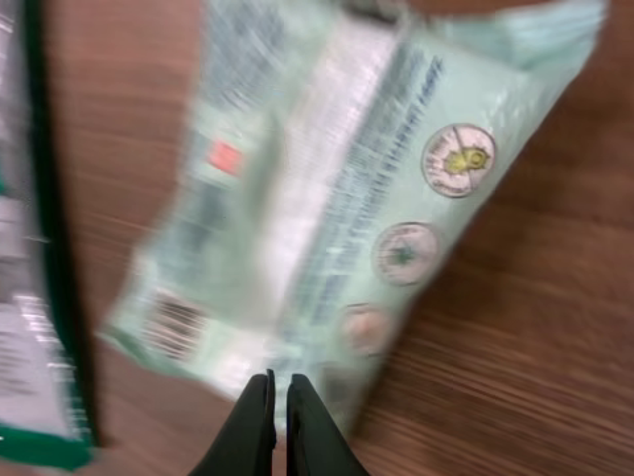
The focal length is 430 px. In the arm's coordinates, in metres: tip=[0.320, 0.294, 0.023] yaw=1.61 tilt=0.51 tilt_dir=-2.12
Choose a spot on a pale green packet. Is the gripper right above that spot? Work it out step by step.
Pale green packet: pixel (367, 118)
Spot straight below the gripper: (324, 345)
Gap right in the image ≈ 0.010 m
Gap up in the image ≈ 0.062 m
Image right, in the arm's axes = (cos(yaw), sin(yaw)) = (cos(1.61), sin(1.61)) = (-0.039, 0.999)
Image up, in the arm's axes = (-sin(yaw), cos(yaw)) = (-0.999, -0.039)
Move = gap right · image right + gap up · image up = 0.010 · (-0.039, 0.999) + 0.062 · (-0.999, -0.039) = (-0.062, 0.008) m
New position = tip + move = (0.320, 0.294) + (-0.062, 0.008) = (0.258, 0.302) m
Length of the move = √((-0.062)² + 0.008²) = 0.063 m
Lined up (within 0.02 m)? 0.063 ≥ 0.02, so no
